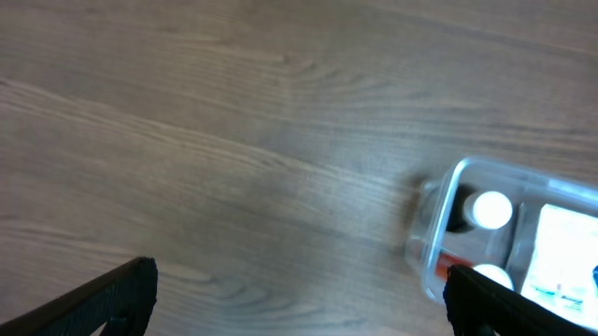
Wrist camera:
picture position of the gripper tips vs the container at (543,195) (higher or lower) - Lower.
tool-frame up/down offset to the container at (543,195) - Down: 4.4 inches.
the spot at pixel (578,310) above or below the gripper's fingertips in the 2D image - Below.
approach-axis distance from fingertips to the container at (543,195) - 9.2 inches.
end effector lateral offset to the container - Right: 11.2 inches.
